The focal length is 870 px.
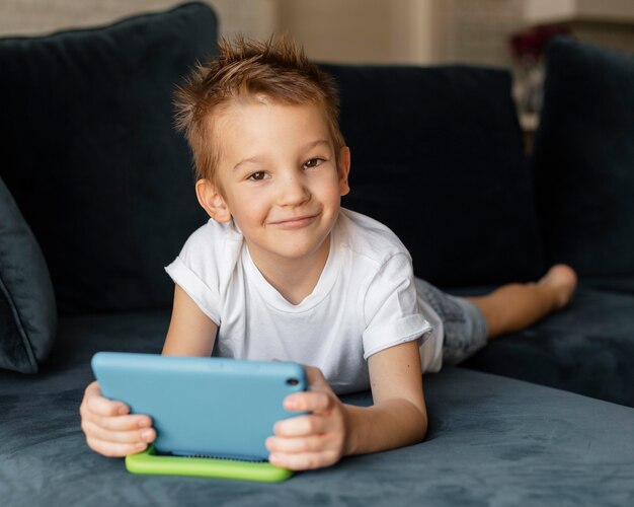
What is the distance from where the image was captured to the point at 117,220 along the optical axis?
5.70ft

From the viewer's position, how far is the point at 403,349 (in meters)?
1.16

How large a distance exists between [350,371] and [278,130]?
1.31ft

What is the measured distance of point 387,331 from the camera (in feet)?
3.83

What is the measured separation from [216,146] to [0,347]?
0.45m

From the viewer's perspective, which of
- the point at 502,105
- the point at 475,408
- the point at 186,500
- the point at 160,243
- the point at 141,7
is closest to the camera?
the point at 186,500

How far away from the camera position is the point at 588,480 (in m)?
0.90

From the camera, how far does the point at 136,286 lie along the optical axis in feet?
5.78

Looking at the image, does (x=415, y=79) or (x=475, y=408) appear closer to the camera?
(x=475, y=408)

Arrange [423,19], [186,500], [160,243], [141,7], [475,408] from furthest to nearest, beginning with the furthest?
[423,19] > [141,7] > [160,243] > [475,408] > [186,500]

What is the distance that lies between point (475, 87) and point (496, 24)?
2.55 m

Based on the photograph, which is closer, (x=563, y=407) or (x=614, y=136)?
(x=563, y=407)

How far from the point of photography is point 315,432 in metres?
0.89

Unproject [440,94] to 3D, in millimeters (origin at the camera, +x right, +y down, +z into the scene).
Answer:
(292, -376, 2066)

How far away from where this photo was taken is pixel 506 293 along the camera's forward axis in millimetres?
1840

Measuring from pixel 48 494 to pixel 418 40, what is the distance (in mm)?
3837

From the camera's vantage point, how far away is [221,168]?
116cm

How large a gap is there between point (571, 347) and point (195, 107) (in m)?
0.86

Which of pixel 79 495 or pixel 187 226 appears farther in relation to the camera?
pixel 187 226

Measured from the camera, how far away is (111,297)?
1.75 m

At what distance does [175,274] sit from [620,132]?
1.42 metres

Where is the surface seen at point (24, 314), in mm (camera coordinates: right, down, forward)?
(-439, 92, 1310)

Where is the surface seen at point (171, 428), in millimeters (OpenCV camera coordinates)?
(-158, 190, 946)
